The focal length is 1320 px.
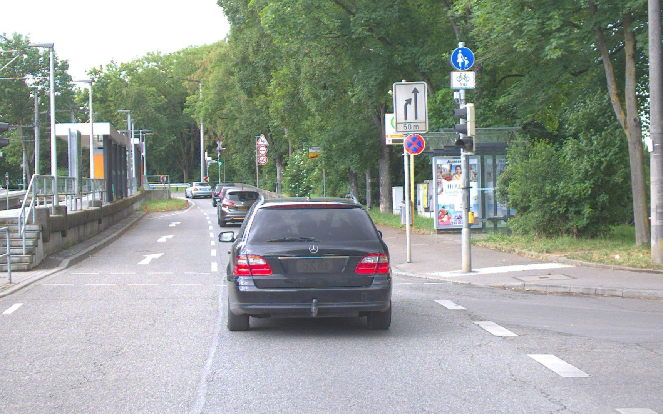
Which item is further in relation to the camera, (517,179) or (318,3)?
(318,3)

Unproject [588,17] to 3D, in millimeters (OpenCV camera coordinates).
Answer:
(5457, -3993, 28071)

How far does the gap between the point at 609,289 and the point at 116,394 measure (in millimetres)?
10999

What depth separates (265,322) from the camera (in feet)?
45.9

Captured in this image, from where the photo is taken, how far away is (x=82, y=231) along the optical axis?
3288 cm

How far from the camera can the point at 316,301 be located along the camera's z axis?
12969mm

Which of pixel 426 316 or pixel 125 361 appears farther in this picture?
pixel 426 316

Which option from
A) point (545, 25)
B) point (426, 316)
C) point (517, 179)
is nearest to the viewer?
point (426, 316)

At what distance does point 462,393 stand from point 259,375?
180 centimetres

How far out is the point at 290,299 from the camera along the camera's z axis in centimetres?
1315

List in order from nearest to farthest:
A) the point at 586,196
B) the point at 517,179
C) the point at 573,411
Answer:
the point at 573,411 < the point at 586,196 < the point at 517,179

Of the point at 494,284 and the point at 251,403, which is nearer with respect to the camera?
the point at 251,403

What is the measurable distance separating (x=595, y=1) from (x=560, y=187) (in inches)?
225

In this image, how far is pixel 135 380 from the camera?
10.5 m

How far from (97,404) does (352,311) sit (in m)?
4.22

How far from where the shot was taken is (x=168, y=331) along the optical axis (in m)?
14.4

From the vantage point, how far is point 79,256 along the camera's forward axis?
93.0 feet

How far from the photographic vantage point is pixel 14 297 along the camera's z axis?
19.0m

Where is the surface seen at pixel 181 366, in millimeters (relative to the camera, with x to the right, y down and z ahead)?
(-1306, 1383, 11486)

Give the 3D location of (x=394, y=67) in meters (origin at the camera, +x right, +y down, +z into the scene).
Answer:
(2.02, -4.46, 42.37)

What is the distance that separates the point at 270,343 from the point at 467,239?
866 inches

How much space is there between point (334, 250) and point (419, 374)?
2.44 m

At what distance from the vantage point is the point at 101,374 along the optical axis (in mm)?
10832
